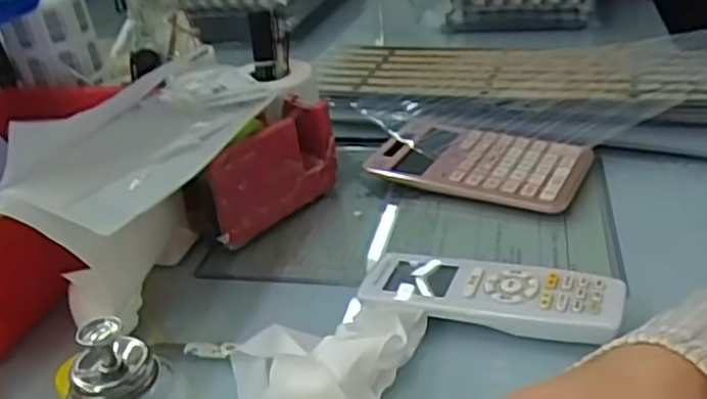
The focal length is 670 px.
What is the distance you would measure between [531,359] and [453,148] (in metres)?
0.247

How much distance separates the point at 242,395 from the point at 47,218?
0.148 m

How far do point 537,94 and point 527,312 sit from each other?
331 millimetres

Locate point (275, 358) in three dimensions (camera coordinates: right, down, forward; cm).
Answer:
(-4.5, 9.1, 38.7)

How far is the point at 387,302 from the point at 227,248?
0.506ft

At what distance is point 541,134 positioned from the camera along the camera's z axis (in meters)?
0.600

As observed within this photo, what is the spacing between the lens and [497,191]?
534 millimetres

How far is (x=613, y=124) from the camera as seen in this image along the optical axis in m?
0.590

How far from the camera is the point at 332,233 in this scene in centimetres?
54.9

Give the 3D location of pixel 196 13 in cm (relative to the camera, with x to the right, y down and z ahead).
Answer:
(-25.5, -30.1, 109.5)

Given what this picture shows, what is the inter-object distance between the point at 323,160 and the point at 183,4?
2.057ft

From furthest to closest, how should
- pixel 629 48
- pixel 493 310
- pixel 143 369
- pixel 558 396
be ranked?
1. pixel 629 48
2. pixel 493 310
3. pixel 143 369
4. pixel 558 396

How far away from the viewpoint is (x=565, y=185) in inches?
20.88

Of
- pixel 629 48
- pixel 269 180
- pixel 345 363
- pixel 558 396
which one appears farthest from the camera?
pixel 629 48

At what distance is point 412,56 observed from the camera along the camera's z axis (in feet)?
2.640

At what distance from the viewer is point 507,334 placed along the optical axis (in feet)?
1.339

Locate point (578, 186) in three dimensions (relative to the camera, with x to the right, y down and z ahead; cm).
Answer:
(18.1, -1.0, 54.3)

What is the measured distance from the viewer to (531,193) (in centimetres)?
52.7

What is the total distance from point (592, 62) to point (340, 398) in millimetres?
489

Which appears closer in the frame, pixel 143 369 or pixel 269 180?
pixel 143 369

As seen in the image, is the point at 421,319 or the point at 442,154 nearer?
the point at 421,319

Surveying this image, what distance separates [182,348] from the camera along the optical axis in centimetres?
43.1

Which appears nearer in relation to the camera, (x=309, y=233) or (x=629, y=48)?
(x=309, y=233)
